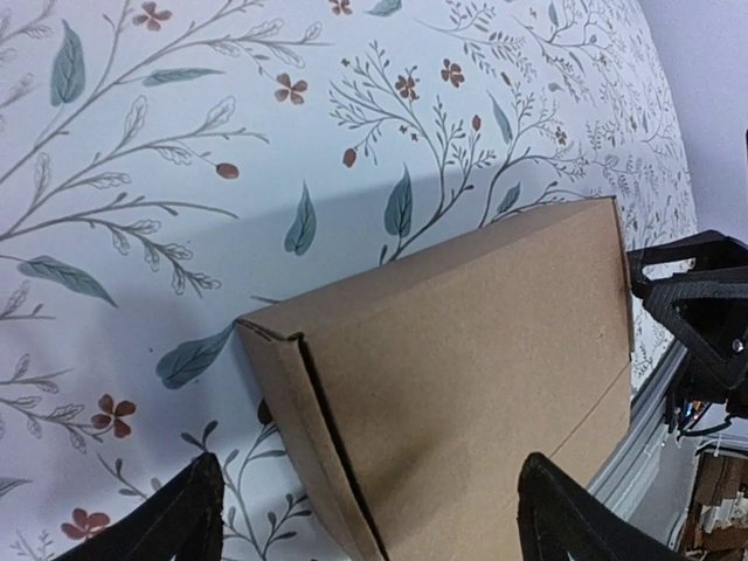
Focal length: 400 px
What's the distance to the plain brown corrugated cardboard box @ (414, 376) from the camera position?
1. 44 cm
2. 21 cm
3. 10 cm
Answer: 3. 10 cm
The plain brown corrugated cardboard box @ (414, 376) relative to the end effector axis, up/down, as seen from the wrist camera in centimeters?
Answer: Up: 2 cm.
